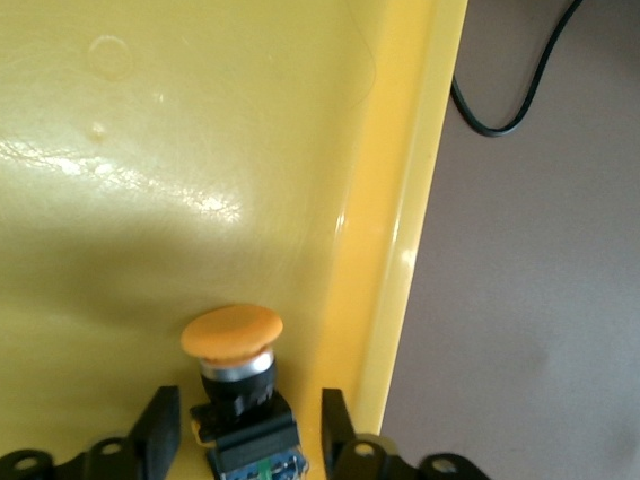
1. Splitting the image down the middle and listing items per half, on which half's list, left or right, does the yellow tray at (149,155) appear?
left
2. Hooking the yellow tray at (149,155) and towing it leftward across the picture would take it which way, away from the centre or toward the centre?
away from the centre
